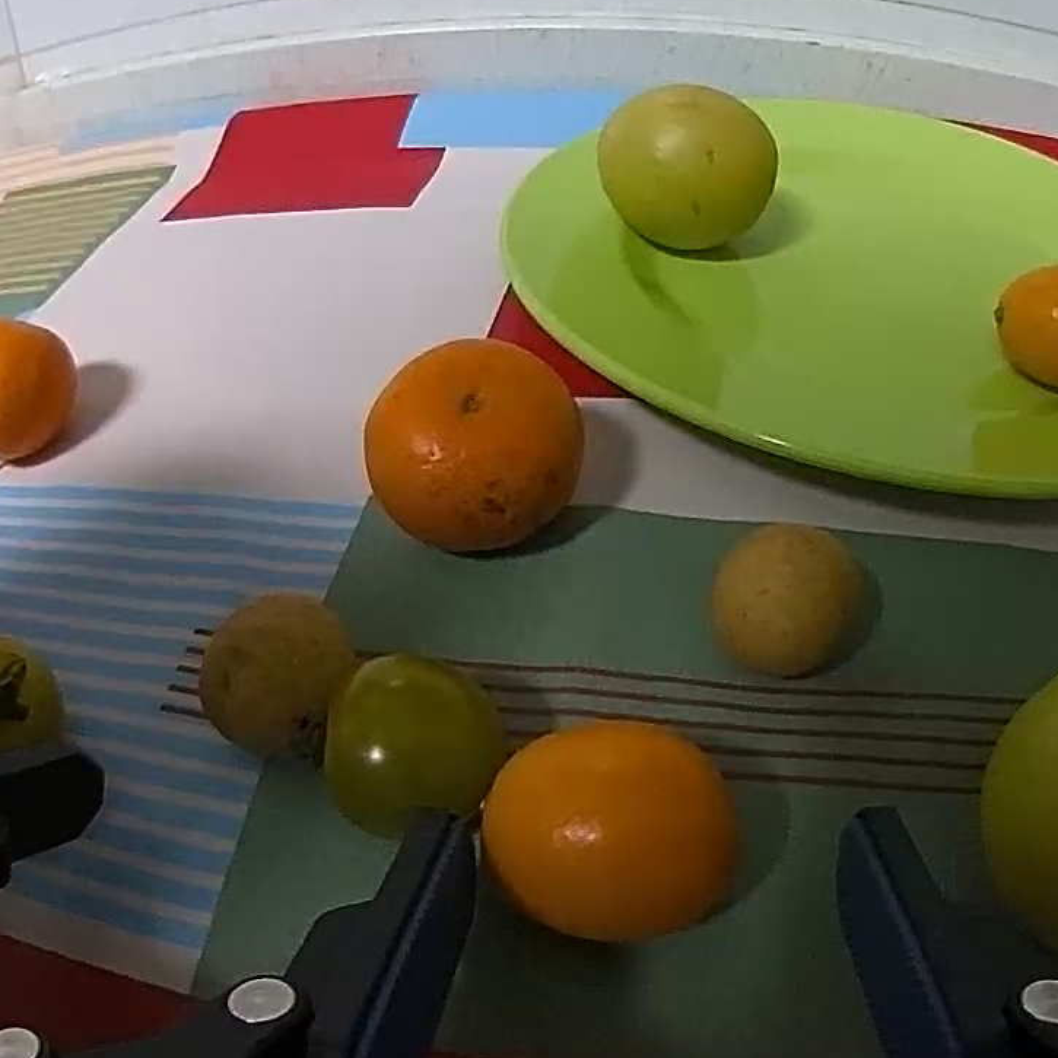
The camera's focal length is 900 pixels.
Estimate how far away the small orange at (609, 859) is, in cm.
12.3
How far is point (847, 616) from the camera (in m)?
0.150
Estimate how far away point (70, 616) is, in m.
0.162
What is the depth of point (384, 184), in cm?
29.3
